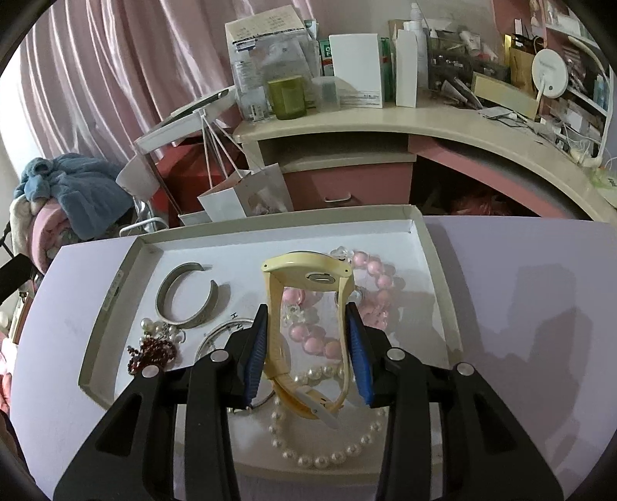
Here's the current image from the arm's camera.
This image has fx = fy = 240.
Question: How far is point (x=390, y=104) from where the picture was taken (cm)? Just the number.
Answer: 46.9

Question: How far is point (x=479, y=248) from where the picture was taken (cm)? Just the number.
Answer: 17.1

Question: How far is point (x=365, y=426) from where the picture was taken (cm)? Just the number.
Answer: 10.7

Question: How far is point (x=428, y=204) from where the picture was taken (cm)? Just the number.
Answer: 73.9

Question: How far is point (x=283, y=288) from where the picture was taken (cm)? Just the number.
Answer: 12.6

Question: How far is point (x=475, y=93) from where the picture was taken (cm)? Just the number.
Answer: 42.7

